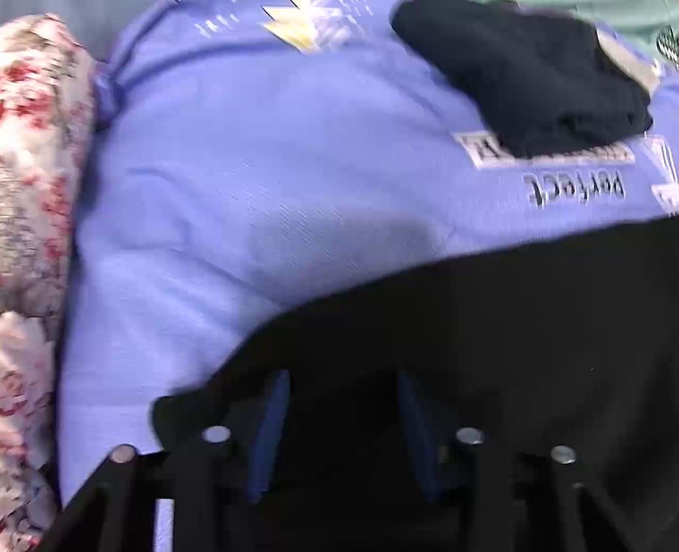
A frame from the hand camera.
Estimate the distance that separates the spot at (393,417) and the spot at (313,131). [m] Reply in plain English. As the crow flies, the spot at (393,417) to the spot at (313,131) is 0.162 meters.
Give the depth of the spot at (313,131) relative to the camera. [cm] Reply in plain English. The camera sees the spot at (313,131) at a depth of 18.3 centimeters.
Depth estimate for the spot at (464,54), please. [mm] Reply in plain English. From the lens, the spot at (464,54) is about 170 millimeters away.
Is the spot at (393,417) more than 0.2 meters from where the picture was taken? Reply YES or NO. NO.
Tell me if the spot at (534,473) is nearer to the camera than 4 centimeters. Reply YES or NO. NO.
